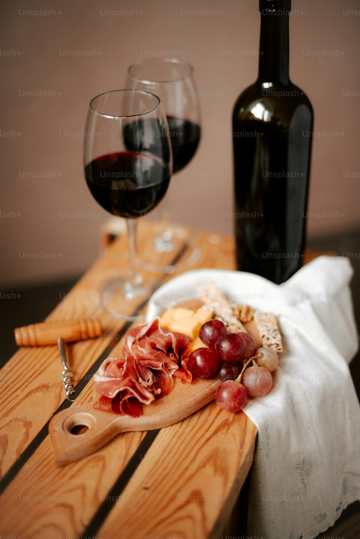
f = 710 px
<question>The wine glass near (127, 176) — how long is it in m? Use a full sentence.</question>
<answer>The overall length of the wine glass near (127, 176) works out to 0.209m.</answer>
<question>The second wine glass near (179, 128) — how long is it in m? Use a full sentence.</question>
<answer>The overall length of the second wine glass near (179, 128) works out to 0.223m.</answer>
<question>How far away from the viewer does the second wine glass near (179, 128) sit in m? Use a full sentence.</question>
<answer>The distance from the camera to the second wine glass near (179, 128) is 0.746m.</answer>
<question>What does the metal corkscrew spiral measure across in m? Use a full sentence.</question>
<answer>For the metal corkscrew spiral, the width is 0.008m.</answer>
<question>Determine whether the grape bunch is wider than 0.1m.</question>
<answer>nope</answer>
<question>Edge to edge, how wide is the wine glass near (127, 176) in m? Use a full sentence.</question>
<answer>A gripper closing on the wine glass near (127, 176) needs an opening of about 0.077m.</answer>
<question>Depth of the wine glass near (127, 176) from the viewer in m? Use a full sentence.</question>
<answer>The depth of the wine glass near (127, 176) is 0.642m.</answer>
